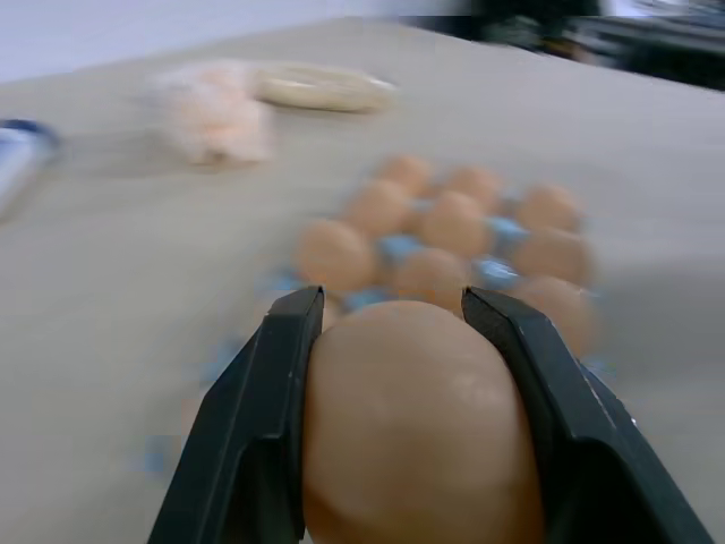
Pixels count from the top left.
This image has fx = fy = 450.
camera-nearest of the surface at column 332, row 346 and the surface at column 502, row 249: The surface at column 332, row 346
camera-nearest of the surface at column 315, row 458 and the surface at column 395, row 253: The surface at column 315, row 458
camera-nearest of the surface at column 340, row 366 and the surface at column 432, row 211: The surface at column 340, row 366
